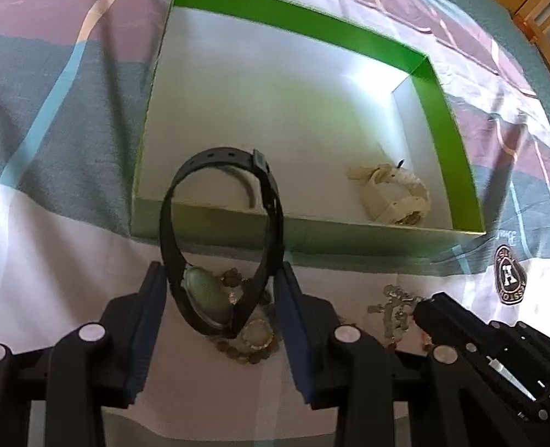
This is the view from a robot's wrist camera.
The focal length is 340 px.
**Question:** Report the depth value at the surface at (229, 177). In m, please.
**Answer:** 0.251 meters.

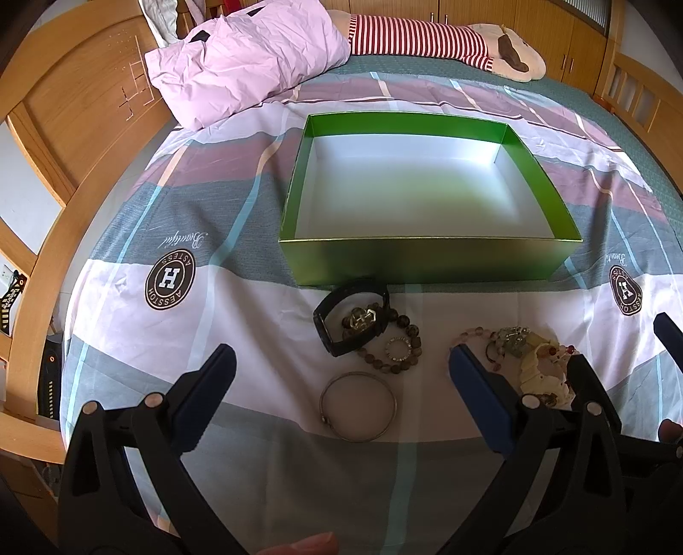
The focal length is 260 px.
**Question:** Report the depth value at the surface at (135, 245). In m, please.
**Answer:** 0.298 meters.

